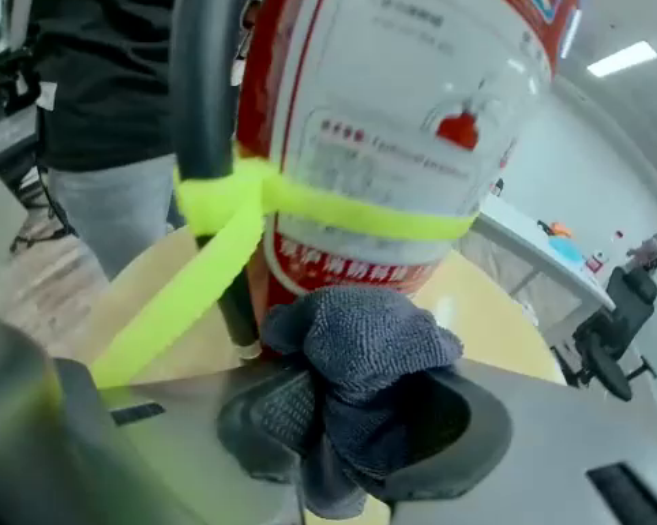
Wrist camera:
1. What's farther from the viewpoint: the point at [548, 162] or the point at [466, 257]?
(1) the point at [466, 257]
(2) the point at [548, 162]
(2) the point at [548, 162]
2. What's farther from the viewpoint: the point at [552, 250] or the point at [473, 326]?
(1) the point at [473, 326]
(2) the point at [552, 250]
(2) the point at [552, 250]
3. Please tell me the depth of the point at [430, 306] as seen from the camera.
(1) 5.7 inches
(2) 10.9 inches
(2) 10.9 inches
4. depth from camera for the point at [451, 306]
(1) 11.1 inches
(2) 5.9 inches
(1) 11.1 inches
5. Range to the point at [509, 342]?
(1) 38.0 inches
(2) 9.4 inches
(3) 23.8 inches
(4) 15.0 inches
(2) 9.4 inches
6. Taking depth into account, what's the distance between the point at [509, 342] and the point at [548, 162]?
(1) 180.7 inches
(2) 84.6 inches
(1) 180.7 inches
